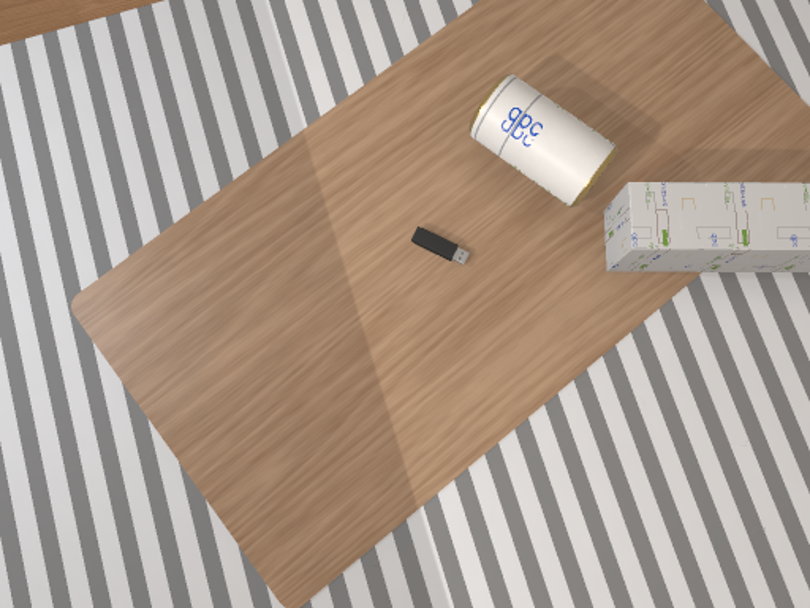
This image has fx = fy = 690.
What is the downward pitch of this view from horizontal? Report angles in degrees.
about 79 degrees
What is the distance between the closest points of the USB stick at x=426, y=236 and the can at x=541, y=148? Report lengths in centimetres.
about 8.7 cm
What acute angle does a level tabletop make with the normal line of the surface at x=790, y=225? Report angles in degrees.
about 90 degrees
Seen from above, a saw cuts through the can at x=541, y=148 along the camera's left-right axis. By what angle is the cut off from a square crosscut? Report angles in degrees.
about 51 degrees
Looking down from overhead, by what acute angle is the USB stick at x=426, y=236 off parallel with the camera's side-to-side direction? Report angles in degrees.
about 27 degrees
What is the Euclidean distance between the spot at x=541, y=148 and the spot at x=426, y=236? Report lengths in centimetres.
about 12.8 cm
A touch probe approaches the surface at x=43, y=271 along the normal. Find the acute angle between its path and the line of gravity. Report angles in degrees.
about 0 degrees
